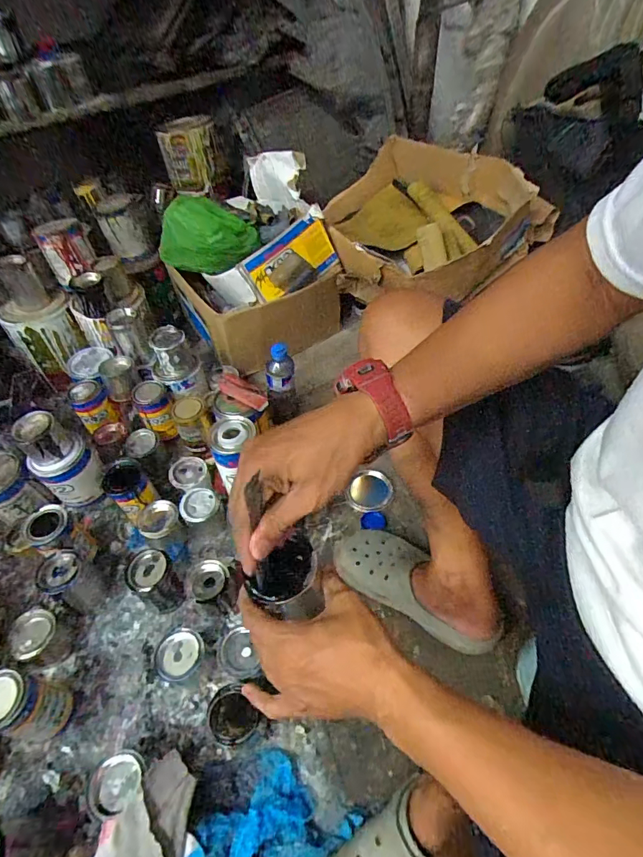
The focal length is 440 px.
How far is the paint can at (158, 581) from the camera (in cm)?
73.2
